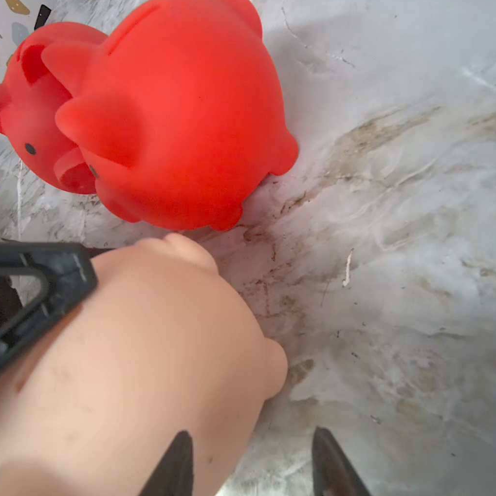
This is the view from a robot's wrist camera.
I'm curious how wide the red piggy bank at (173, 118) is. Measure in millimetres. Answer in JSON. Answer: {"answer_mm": 99}
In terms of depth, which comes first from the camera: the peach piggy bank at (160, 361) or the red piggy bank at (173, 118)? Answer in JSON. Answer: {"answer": "peach piggy bank"}
